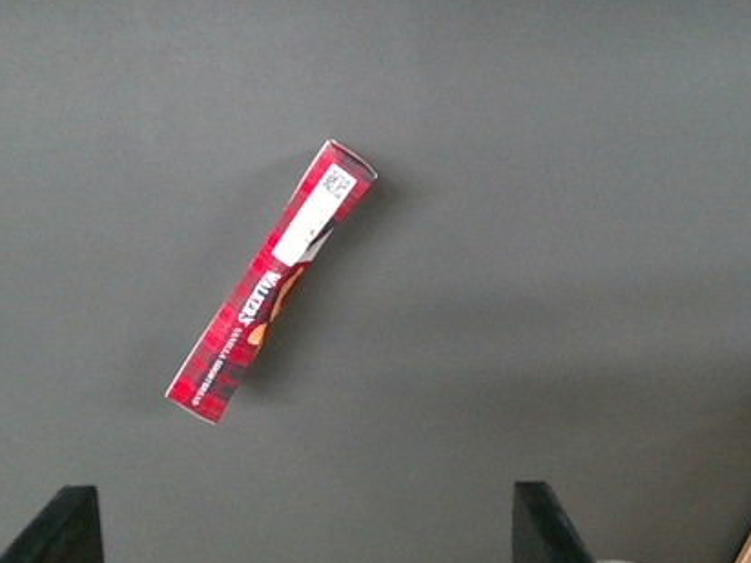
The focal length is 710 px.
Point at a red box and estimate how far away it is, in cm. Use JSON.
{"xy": [272, 283], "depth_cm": 49.2}
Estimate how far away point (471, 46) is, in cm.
53.3
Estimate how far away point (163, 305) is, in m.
0.57
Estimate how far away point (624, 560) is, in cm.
64.6
